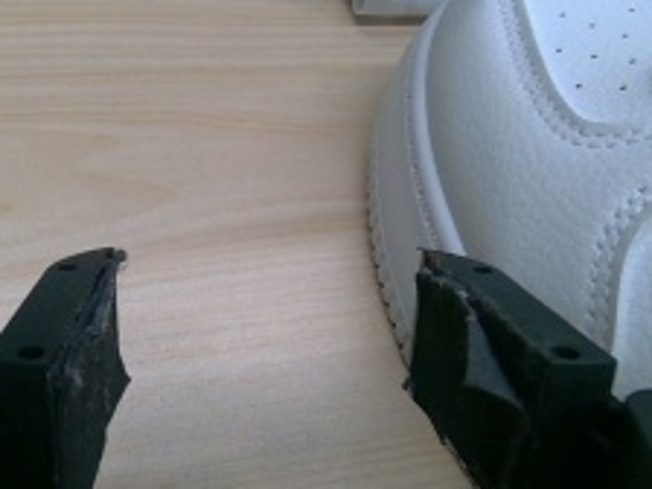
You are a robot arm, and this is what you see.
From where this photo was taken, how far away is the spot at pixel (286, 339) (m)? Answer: 0.145 m
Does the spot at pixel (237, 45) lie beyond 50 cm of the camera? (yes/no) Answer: no
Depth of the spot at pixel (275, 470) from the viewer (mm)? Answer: 125 mm
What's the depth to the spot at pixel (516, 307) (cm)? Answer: 8.7 cm
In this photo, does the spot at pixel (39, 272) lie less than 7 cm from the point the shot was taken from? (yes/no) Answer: no
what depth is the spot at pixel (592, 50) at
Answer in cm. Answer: 13.9 cm
